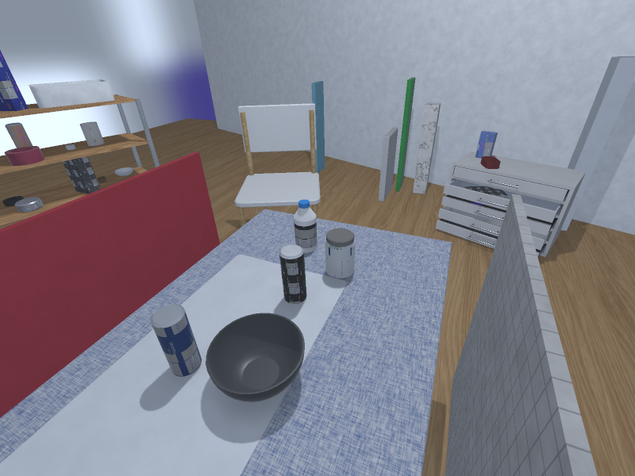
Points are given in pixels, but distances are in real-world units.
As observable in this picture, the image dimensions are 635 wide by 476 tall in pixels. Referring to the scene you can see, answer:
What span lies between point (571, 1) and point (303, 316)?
246.2 cm

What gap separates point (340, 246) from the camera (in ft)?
2.42

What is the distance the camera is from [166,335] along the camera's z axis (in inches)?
19.94

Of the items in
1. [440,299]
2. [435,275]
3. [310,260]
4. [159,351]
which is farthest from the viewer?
[310,260]

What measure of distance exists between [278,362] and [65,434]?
0.34 metres

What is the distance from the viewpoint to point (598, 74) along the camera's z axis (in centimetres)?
187.8

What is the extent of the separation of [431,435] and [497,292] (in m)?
0.61

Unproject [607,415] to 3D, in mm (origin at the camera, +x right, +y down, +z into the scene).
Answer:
(1003, 614, 1083)

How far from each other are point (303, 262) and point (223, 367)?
25.3 cm

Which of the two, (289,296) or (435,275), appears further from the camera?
(435,275)

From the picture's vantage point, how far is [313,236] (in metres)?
0.88

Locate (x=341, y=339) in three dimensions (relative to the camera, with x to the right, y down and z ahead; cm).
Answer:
(4.9, 20.5, 62.9)

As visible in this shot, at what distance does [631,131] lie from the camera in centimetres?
187.5

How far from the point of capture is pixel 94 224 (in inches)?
33.72

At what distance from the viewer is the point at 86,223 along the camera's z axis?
0.84 m

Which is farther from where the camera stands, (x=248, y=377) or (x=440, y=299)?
(x=440, y=299)

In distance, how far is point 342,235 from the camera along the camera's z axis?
0.76 m

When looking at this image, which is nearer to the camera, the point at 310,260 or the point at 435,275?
the point at 435,275

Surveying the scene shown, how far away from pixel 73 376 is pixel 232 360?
0.29 metres

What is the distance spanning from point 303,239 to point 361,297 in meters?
0.24

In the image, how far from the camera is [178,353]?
53.3 centimetres

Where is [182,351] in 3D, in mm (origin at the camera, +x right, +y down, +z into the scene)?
(-231, 194, 535)

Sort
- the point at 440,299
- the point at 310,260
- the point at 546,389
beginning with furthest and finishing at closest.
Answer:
the point at 310,260, the point at 440,299, the point at 546,389
